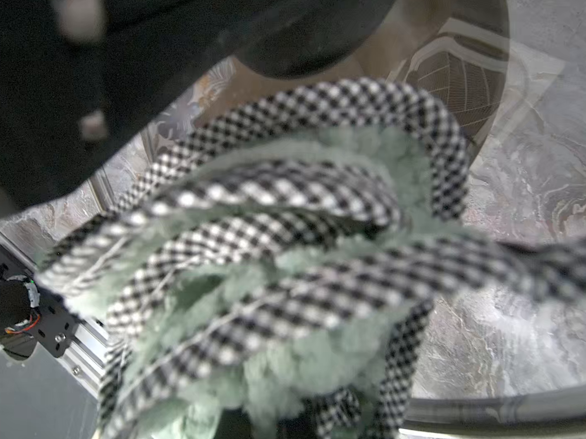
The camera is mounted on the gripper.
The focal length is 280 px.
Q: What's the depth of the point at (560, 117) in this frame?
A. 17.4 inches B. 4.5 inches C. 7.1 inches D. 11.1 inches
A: D. 11.1 inches
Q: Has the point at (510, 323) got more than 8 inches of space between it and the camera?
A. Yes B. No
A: A. Yes
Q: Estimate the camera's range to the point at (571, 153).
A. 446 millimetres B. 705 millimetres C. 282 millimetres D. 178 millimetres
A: C. 282 millimetres
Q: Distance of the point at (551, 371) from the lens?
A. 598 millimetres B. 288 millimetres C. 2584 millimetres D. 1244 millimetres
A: B. 288 millimetres
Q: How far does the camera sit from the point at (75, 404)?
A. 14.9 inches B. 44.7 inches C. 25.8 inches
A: A. 14.9 inches
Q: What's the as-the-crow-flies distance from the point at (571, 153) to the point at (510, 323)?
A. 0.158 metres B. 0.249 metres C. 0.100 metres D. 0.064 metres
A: A. 0.158 metres
